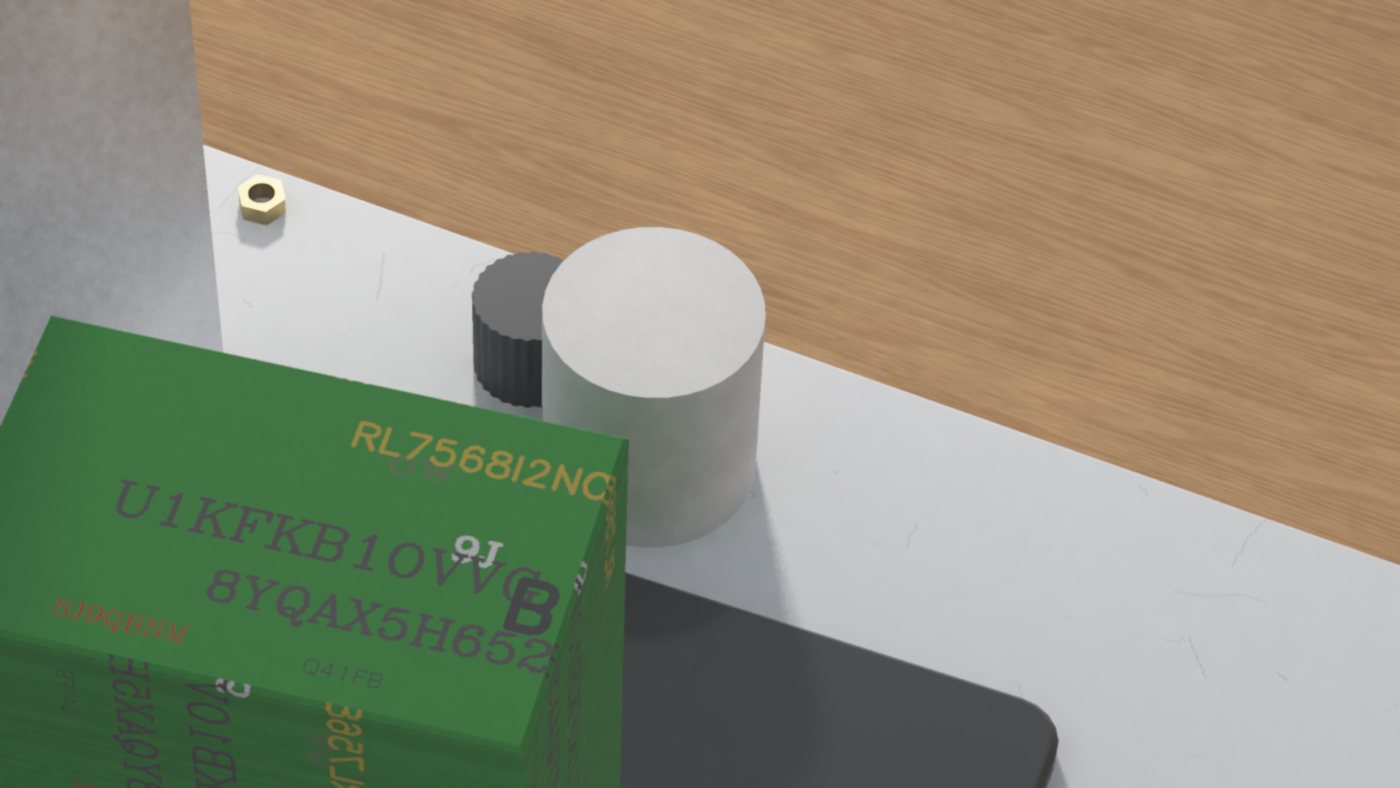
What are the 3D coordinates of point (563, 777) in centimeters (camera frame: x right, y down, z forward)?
(-2.2, 6.3, 66.8)

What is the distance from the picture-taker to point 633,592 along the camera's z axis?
0.831 metres

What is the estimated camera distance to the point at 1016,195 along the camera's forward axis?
6.269ft

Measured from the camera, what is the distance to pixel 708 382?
2.666ft

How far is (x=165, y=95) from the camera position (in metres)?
0.793

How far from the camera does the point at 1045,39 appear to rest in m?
1.975

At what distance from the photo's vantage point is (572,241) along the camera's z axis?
1.885 metres

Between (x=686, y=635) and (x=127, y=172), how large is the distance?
146 millimetres

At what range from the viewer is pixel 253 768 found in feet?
2.112

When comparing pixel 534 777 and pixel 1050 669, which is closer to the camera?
pixel 534 777

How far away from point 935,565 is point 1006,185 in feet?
3.541

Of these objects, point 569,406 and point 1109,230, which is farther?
point 1109,230

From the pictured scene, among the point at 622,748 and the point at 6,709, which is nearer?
the point at 6,709

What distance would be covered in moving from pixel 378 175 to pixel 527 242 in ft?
0.267

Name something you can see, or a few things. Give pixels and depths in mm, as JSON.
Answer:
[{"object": "cap", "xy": [511, 326], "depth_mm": 856}, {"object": "cylinder", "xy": [661, 372], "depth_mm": 814}]

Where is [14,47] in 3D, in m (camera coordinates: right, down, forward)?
(-0.124, -0.063, 0.735)

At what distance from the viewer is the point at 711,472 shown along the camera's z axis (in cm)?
83.5

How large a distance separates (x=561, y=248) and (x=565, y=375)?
1067 mm
